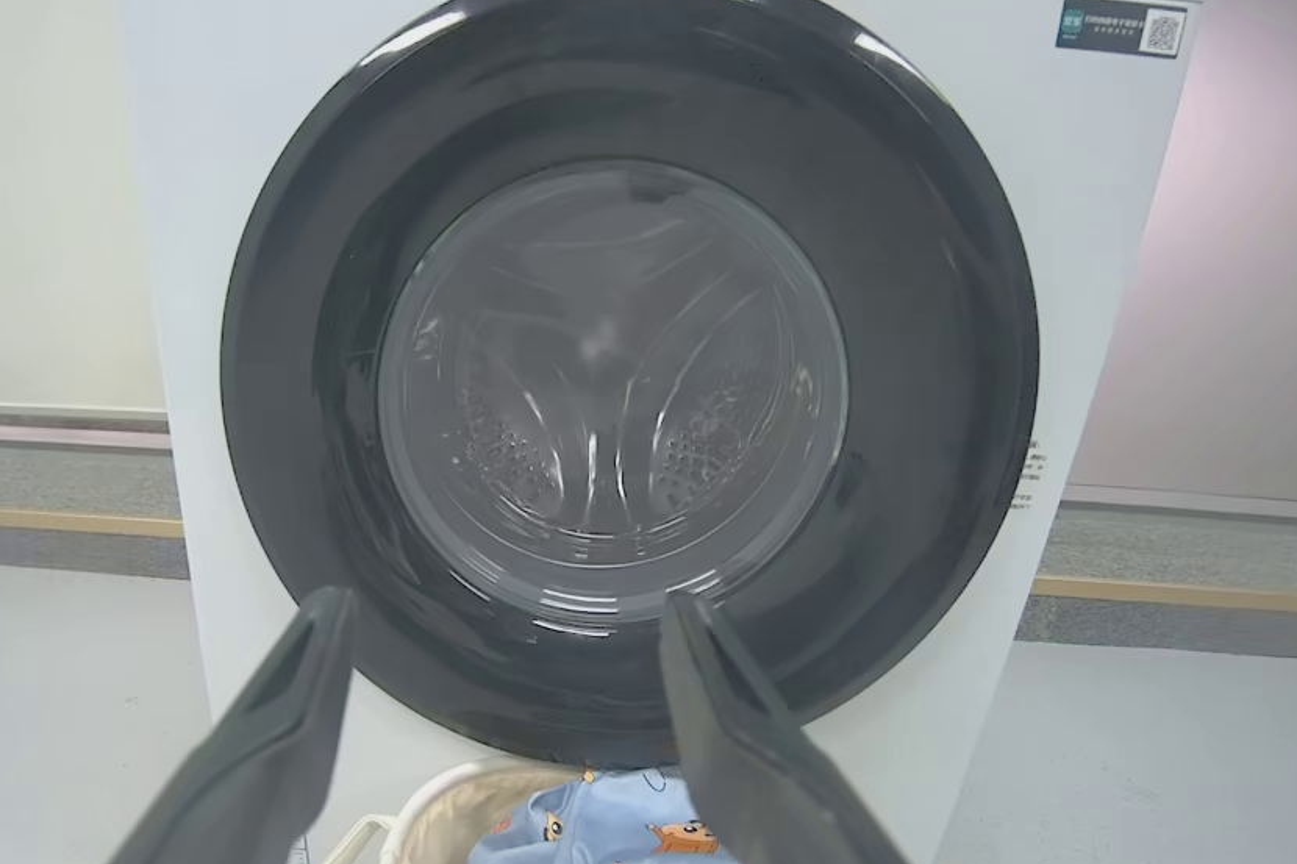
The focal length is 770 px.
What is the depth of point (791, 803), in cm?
7.3
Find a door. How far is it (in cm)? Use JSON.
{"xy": [632, 360], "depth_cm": 51.2}
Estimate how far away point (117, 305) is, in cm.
144.3
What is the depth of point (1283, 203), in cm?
127.8
